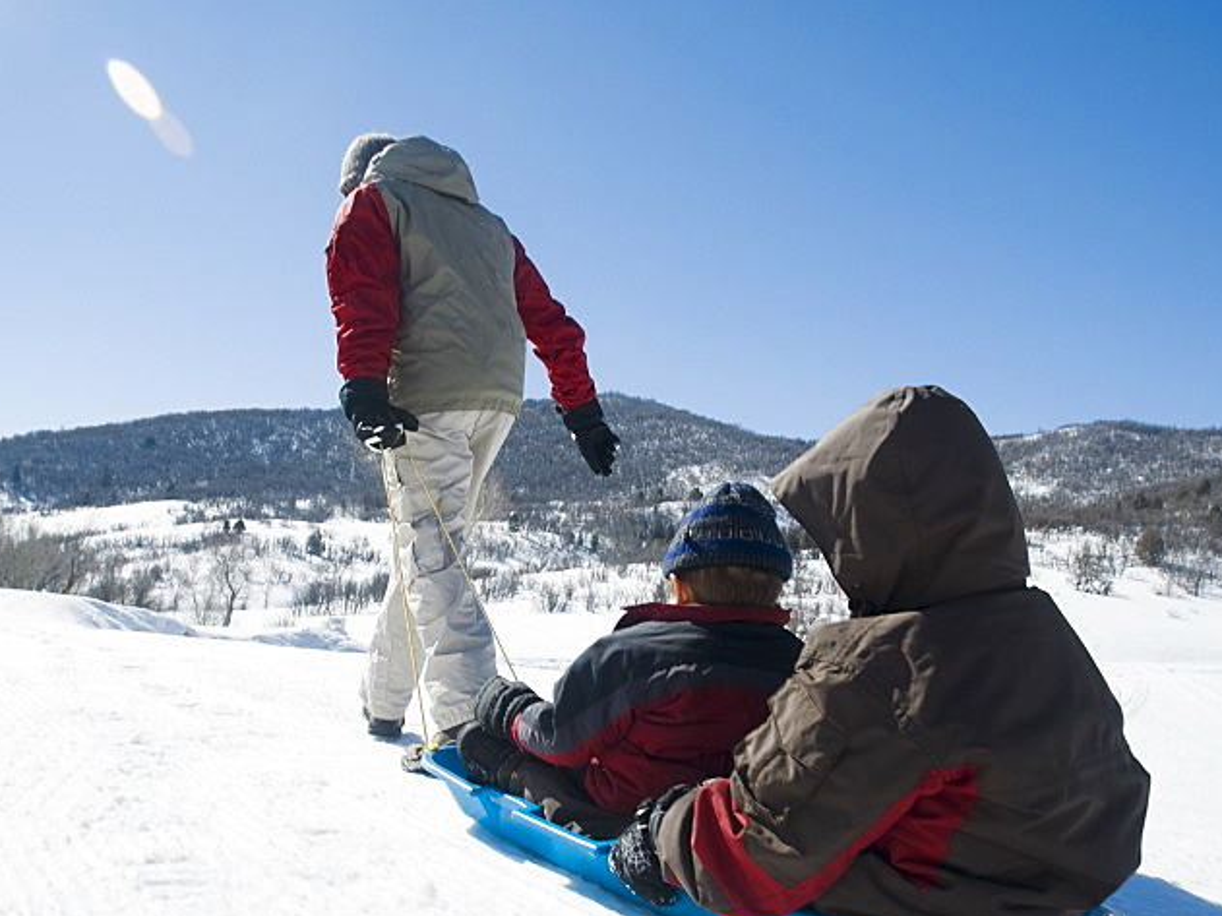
- Give me the width of the child in red jacket at pixel x=651, y=678, please. In cm, please. Tell me briefly.
- Approximately 32 centimetres.
- Is it the child in red jacket at pixel x=651, y=678 or the brown hooded jacket at pixel x=918, y=713 that's farther from the camera? Answer in a sentence.
- The child in red jacket is the farther one.
- please estimate depth for the sled rope at pixel x=401, y=578
In cm, please. Tell me briefly.
- Around 291 centimetres.
